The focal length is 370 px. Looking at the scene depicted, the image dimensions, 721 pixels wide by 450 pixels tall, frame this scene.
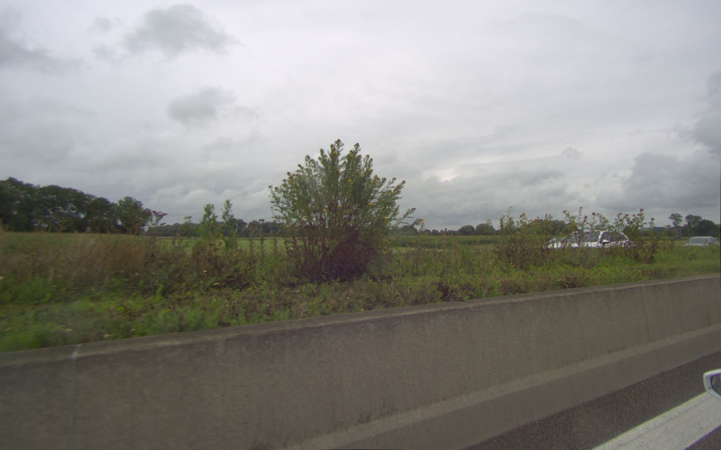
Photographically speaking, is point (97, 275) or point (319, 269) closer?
point (97, 275)

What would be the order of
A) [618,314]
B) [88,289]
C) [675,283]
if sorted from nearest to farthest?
1. [88,289]
2. [618,314]
3. [675,283]

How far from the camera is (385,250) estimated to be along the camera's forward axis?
4593mm

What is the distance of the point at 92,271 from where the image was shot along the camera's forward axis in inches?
123

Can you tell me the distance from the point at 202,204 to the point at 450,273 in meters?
2.86

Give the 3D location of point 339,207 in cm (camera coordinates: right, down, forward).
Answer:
(-26, -22, 408)

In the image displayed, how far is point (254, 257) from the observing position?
4428mm

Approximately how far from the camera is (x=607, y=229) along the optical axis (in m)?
8.54

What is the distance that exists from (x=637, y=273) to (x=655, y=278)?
3.12 ft

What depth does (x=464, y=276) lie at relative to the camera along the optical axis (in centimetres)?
474

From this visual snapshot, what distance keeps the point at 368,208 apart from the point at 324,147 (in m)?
0.93

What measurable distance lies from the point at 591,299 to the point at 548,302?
0.64m

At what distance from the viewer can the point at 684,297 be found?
15.3ft

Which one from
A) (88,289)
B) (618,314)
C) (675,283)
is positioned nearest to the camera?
(88,289)

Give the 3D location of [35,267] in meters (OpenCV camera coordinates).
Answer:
(-2.66, 0.31, 3.01)

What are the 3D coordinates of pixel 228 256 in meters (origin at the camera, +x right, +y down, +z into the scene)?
(-1.53, 0.31, 4.21)

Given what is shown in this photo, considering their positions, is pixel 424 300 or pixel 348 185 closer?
pixel 424 300

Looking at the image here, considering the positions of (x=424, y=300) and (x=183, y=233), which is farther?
(x=183, y=233)

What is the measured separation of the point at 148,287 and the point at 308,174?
7.60ft

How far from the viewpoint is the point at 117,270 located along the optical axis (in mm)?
3333

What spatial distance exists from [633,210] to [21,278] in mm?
9843

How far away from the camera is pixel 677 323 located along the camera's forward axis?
14.7 ft

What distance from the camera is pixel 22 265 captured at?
9.57ft
